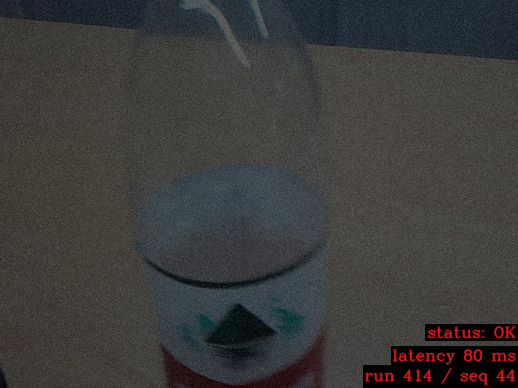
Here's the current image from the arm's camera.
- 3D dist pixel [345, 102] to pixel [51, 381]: 15.6 inches.
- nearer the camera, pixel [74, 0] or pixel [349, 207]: Pixel [349, 207].
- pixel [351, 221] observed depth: 15.0 inches.
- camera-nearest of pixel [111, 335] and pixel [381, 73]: Pixel [111, 335].
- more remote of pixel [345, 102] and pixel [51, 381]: Pixel [345, 102].
